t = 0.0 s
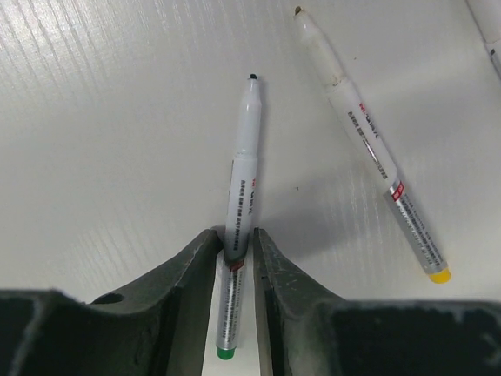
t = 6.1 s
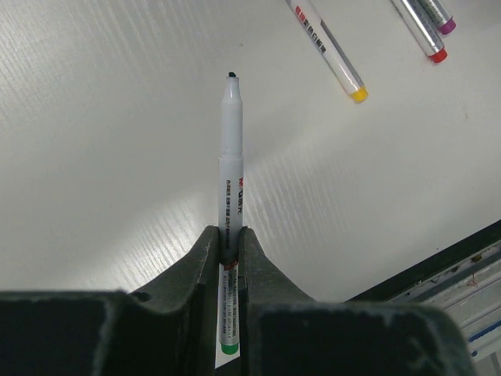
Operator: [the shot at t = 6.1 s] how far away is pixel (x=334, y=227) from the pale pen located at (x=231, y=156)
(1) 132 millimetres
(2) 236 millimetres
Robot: 1
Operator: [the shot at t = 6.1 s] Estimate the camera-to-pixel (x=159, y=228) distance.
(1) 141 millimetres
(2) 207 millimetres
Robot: 2
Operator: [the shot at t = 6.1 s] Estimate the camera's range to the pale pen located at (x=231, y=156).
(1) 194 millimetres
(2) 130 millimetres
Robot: 2
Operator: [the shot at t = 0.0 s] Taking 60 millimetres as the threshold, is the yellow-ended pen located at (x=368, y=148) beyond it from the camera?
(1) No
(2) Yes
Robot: 2
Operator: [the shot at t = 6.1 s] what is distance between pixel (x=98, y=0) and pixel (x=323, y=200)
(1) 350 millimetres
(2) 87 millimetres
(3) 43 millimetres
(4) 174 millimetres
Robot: 4
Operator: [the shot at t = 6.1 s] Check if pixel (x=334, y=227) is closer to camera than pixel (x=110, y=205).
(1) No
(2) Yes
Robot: 1
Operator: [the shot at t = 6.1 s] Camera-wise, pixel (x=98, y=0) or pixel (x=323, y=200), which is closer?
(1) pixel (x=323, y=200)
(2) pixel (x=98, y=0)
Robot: 2
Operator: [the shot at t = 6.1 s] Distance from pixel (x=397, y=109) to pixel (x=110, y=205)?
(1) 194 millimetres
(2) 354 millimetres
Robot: 1
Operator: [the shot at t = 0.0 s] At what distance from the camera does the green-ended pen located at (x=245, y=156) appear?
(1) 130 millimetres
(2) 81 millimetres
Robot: 1
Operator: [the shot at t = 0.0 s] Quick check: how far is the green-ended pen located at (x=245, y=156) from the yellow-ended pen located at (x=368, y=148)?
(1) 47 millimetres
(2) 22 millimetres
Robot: 1
